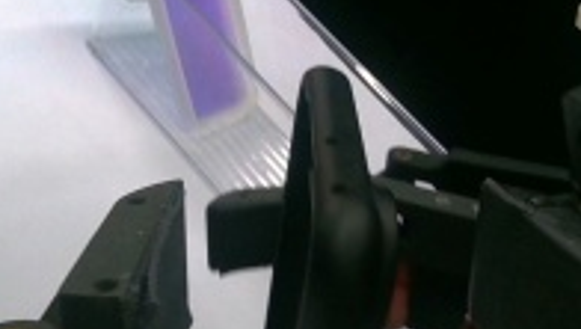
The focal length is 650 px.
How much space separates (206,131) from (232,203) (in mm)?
220

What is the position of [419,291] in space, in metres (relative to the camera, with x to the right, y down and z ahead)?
(0.037, 0.037, 0.183)

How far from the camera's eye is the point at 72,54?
0.381 m

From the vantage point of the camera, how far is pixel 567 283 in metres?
0.082

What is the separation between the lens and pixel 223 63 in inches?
15.72

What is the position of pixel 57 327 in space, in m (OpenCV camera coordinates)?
(-0.026, 0.018, 0.070)

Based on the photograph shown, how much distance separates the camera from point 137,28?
16.22 inches

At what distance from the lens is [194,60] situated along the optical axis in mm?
376

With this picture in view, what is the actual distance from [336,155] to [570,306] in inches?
1.93

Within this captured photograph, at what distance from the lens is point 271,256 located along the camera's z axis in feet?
0.617

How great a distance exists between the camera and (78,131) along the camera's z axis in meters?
0.340

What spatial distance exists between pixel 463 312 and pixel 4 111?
249 mm

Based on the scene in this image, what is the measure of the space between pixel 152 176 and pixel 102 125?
4.0 cm

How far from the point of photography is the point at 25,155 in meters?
0.309

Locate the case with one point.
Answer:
(321, 271)
